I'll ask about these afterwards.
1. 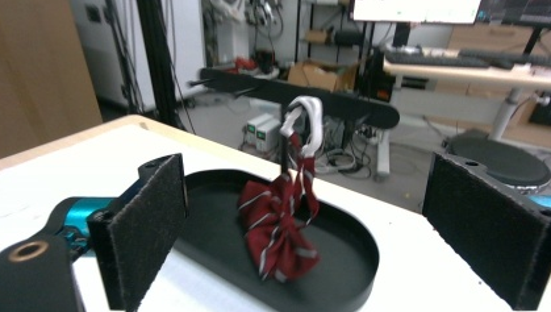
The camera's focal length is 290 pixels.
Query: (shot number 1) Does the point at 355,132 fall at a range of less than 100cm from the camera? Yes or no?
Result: No.
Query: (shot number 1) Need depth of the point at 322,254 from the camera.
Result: Approx. 35cm.
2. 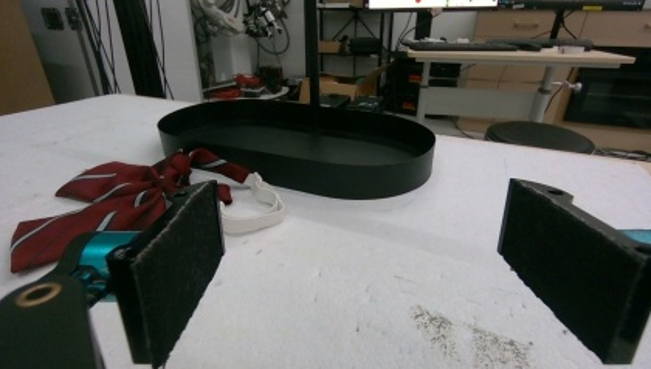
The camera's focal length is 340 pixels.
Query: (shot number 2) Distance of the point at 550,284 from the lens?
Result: Approx. 8cm.
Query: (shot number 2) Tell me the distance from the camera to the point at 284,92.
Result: Approx. 305cm.
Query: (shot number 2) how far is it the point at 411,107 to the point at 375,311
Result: Approx. 281cm.
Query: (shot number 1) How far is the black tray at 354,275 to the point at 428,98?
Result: Approx. 167cm.
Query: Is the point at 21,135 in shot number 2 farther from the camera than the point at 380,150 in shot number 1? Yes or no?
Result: No.
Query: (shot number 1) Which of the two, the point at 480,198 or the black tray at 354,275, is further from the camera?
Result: The black tray at 354,275.
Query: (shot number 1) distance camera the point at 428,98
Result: Approx. 170cm.
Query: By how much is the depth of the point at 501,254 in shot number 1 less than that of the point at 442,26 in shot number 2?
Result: 235cm.
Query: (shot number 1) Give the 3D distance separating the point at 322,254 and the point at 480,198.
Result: Approx. 30cm.
